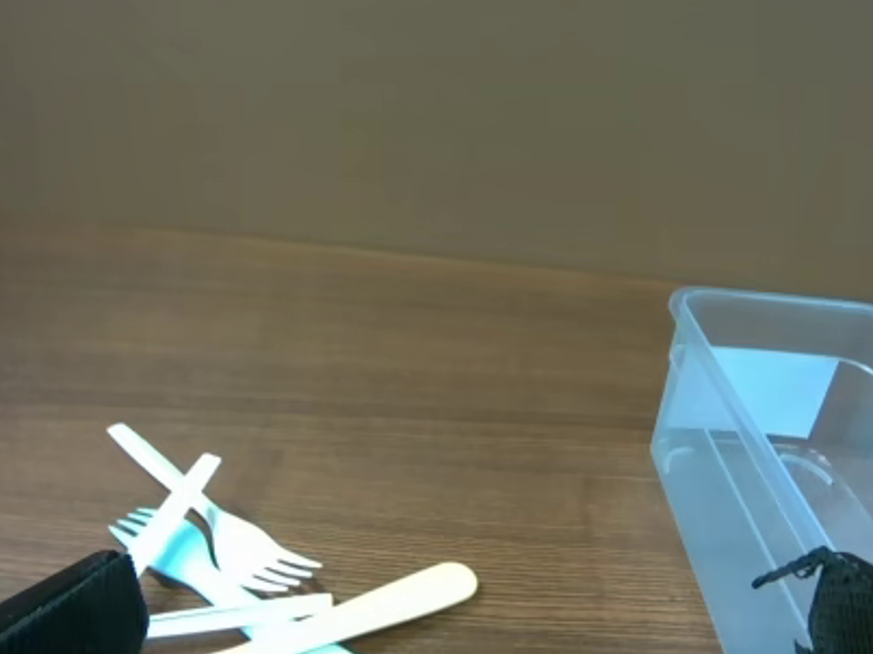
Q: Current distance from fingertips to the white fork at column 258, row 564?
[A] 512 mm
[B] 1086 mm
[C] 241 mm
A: C
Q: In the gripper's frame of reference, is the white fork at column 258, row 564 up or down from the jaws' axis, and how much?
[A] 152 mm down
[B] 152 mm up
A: A
